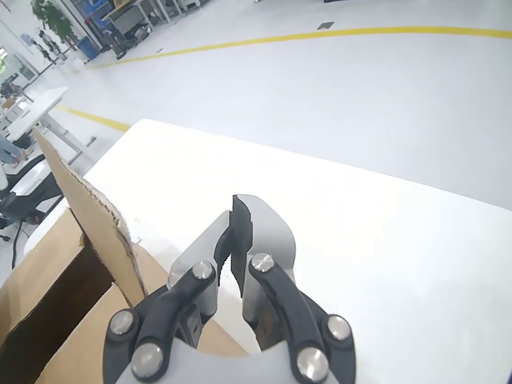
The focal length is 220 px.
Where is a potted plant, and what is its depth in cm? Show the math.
Location: (51, 17)
Endpoints: (32, 1), (77, 41)
Size in pixels = √((77 − 32)² + (41 − 1)²) = 60 px
True size ≈ 123.6 cm
Distance from the camera = focal length × true size ÷ size in pixels = 220 × 123.6 ÷ 60 = 453.2 cm
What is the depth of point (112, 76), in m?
3.822
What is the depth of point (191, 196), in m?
0.465
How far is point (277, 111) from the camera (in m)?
1.469
